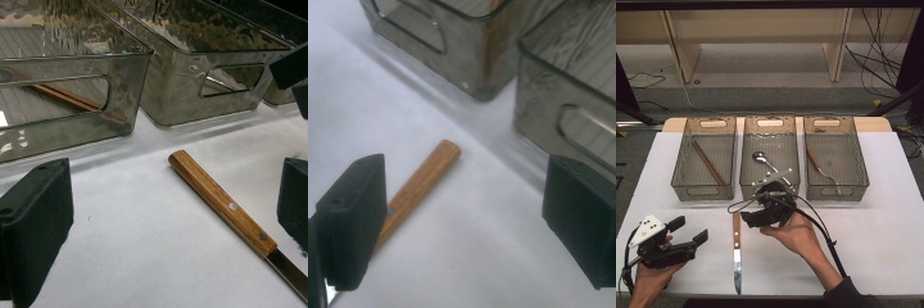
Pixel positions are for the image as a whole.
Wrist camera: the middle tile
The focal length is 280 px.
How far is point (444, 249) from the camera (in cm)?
17.3
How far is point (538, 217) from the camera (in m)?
0.173
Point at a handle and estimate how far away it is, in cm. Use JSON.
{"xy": [421, 179], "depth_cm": 18.4}
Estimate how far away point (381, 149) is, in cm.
21.3
